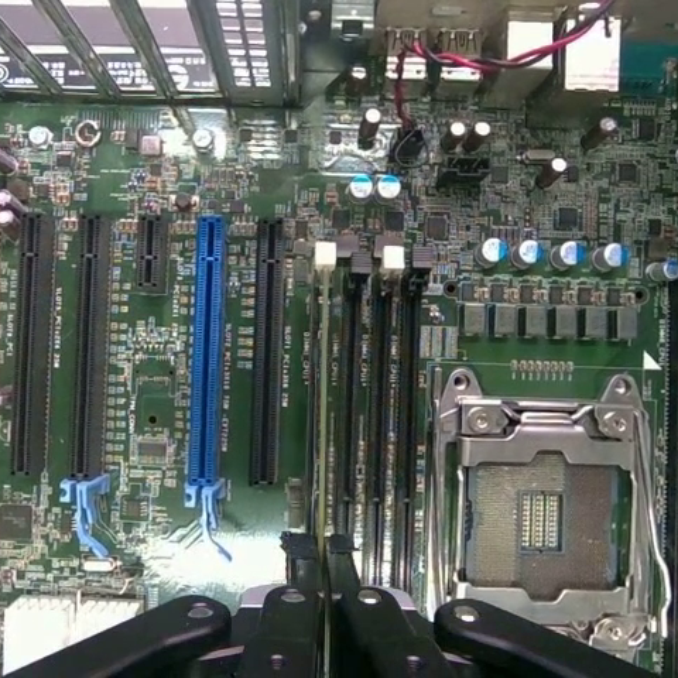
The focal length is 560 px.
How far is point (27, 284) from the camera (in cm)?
19.1
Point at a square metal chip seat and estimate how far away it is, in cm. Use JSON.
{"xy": [547, 496], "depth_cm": 18.9}
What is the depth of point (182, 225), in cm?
19.6
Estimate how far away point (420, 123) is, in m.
0.196
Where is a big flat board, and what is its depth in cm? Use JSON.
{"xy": [167, 565], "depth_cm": 19.3}
